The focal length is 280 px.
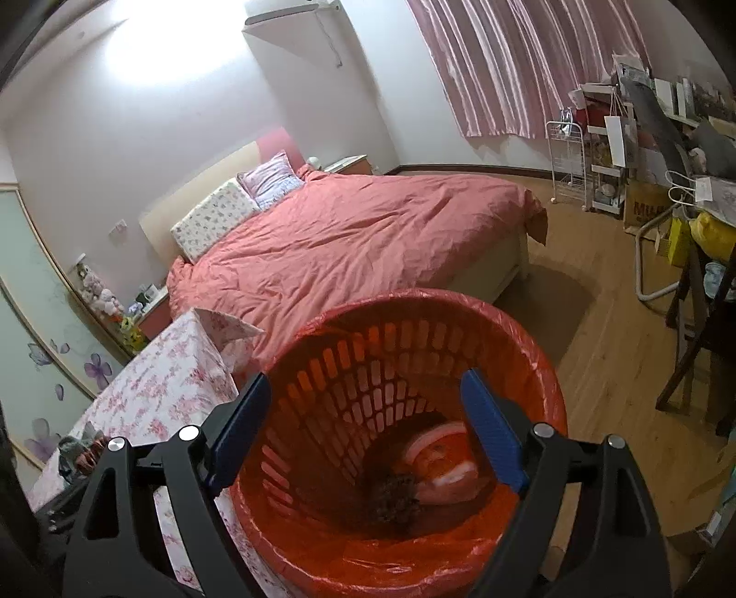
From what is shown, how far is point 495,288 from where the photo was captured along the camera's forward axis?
102.3 centimetres

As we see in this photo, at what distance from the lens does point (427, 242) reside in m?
0.78

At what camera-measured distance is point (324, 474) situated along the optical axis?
283mm

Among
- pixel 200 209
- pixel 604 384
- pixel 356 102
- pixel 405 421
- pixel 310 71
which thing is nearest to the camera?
pixel 405 421

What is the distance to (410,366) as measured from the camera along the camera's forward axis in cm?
32.7

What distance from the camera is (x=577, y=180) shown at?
1.48 m

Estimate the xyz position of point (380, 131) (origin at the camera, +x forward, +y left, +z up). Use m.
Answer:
(2.659, -0.134, 1.793)

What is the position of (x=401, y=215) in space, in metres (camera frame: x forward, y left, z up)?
(0.989, -0.120, 0.303)

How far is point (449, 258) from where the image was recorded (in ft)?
2.44

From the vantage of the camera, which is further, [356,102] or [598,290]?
[356,102]

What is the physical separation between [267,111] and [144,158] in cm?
112.6

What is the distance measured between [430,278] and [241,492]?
640mm

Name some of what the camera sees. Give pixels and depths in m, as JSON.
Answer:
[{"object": "red-and-white paper cup", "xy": [442, 456], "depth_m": 0.329}, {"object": "basket", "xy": [529, 350], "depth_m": 0.174}]

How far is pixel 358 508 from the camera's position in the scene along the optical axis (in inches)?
11.29

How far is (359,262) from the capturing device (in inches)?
32.49

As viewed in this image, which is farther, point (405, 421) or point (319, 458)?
point (405, 421)

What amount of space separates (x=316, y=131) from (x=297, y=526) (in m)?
2.77

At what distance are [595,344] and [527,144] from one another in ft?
5.58
